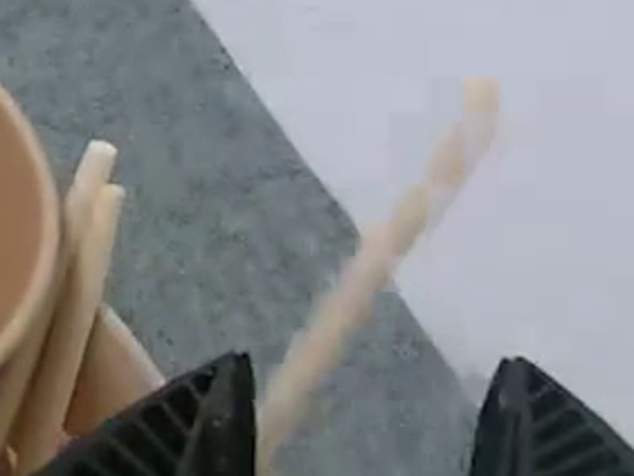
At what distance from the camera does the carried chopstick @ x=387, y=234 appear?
approx. 17.3 in
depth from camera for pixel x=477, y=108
approx. 15.7 in
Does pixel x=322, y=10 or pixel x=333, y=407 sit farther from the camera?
pixel x=322, y=10
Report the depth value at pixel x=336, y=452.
approx. 14.3 in
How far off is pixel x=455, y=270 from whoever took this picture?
approx. 16.8 in
